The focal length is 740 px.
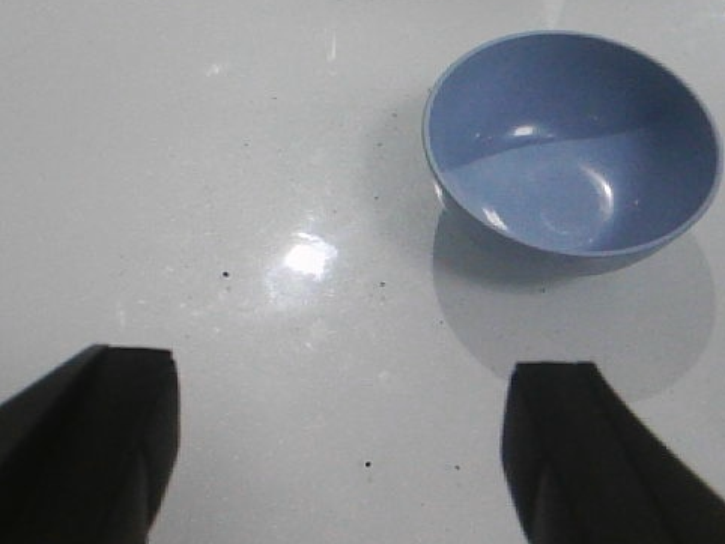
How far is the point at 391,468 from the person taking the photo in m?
0.318

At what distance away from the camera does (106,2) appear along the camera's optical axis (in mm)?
458

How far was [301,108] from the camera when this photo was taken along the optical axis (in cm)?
41.6

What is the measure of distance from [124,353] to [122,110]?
0.334 meters

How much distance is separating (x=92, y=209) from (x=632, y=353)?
274mm

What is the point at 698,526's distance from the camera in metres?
0.083

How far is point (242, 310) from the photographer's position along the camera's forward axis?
0.353 meters

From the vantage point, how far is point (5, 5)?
45.6 cm

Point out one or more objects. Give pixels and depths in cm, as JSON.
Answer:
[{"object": "blue bowl", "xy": [573, 145], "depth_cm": 39.6}]

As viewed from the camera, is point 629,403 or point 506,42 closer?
point 629,403

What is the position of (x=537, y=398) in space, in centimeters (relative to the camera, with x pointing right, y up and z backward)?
(2.5, -1.8, -10.6)

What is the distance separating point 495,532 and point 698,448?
0.095 m

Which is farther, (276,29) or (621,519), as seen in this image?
(276,29)

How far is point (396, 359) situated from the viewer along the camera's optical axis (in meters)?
0.341

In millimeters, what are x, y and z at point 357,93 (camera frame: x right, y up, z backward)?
(-3, 102, -422)

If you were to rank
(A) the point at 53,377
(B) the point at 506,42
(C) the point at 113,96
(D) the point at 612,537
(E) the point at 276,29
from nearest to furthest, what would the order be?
(D) the point at 612,537
(A) the point at 53,377
(B) the point at 506,42
(C) the point at 113,96
(E) the point at 276,29

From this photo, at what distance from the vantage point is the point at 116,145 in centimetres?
40.2

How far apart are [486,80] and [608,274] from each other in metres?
0.114
